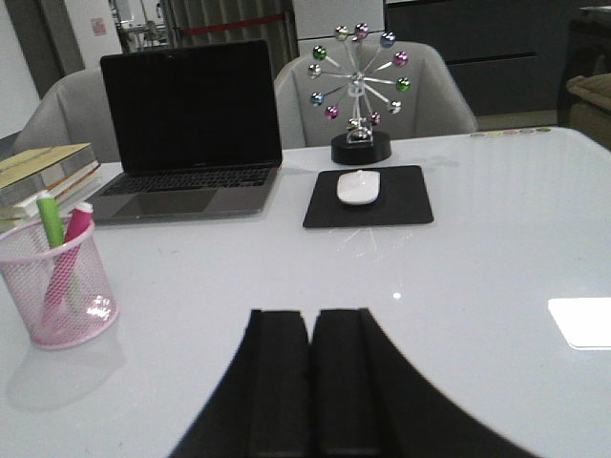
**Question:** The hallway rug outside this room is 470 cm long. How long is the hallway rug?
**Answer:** 470 cm

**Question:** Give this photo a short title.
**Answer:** Tidy white desk with laptop

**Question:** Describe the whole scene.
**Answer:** A white table holds an open laptop, a white mouse on a black pad, and a decoration with shiny colored balls. On the left are a stack of books and a pink mesh cup with a green and a pink marker in it. Grey chairs and cabinets stand behind the table, and dark gripper fingers show at the bottom.

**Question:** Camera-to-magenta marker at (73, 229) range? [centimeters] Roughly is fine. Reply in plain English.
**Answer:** 43 centimetres.

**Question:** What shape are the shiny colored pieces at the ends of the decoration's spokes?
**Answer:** They are round, like little balls.

